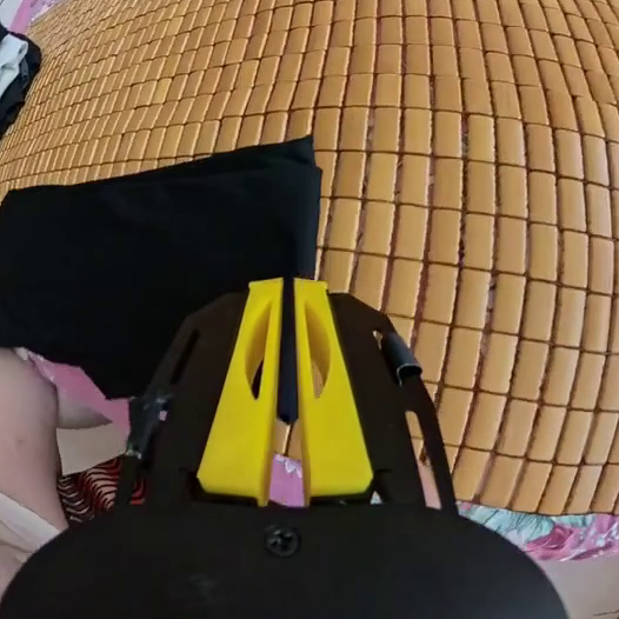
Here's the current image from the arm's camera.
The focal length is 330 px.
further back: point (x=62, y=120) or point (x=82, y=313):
Point (x=62, y=120).
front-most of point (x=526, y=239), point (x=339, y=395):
Point (x=339, y=395).
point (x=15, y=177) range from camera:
40.7 centimeters.
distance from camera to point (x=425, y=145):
22.4 centimeters.
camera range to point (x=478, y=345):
21.1 centimeters.
